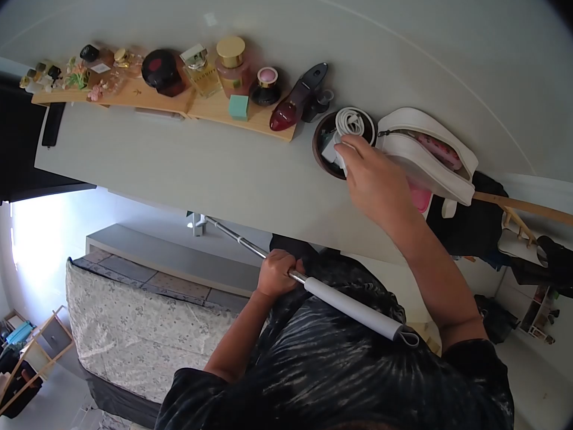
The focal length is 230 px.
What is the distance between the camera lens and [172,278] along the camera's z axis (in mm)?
993

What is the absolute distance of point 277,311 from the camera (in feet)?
1.62

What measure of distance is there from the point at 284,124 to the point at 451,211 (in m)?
0.40

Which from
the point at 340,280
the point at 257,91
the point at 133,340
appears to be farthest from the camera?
the point at 133,340

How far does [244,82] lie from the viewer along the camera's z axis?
1.105 ft

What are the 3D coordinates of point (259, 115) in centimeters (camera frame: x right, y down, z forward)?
(-5.2, -19.5, 41.8)

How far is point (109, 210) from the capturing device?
1.17 meters

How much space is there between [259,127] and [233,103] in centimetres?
9.6

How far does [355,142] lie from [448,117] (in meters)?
0.19

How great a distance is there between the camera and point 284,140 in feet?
1.49

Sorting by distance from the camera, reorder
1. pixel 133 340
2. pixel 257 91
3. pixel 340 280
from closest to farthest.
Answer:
pixel 257 91
pixel 340 280
pixel 133 340

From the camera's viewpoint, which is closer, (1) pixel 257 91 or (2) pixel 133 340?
(1) pixel 257 91

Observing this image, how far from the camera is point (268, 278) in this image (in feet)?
1.64

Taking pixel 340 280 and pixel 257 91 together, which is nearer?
pixel 257 91

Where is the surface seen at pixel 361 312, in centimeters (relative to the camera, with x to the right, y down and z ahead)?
(12.5, 15.8, 33.7)

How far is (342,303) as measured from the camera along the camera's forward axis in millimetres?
376

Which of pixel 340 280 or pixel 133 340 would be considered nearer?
pixel 340 280

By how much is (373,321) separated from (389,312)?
85 millimetres

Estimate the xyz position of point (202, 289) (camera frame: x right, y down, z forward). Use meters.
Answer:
(-0.405, 0.359, 1.018)

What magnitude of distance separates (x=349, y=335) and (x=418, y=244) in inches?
6.59

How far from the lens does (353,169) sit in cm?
31.4

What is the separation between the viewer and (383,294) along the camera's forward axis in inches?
16.22

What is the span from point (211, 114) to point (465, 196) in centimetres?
52.3
